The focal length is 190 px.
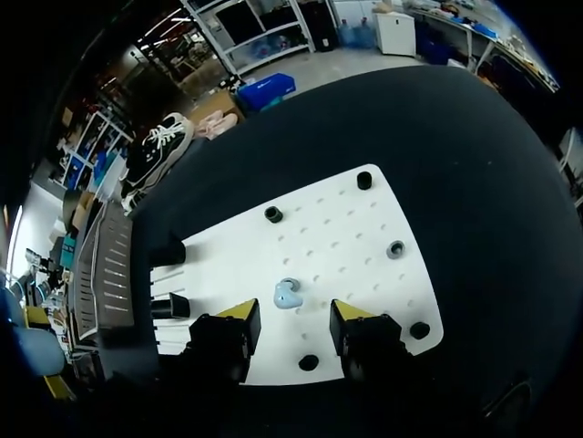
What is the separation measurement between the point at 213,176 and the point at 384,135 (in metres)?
0.213

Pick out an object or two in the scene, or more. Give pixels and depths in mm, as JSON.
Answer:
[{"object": "white board", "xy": [346, 229], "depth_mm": 144}, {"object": "loose earbud", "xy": [289, 294], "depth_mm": 108}]

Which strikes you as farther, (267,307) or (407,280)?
(267,307)

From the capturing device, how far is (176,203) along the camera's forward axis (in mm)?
245

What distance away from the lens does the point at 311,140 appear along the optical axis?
19.7cm

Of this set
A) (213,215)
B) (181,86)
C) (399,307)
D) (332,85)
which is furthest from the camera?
(181,86)

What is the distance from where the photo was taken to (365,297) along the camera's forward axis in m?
0.122

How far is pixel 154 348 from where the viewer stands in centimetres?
17.5

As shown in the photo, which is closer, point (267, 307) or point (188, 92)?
point (267, 307)

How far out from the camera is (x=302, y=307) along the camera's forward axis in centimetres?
13.4

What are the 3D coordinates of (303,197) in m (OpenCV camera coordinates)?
(0.007, -0.027, 0.165)

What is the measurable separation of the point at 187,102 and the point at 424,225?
389.7cm

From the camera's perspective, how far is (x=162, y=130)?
0.493 m

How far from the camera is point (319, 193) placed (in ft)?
0.528

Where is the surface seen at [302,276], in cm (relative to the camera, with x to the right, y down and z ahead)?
(0.6, 3.6, 14.2)

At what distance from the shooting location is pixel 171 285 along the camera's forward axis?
0.609 feet

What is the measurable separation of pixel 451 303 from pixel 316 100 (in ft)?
0.917
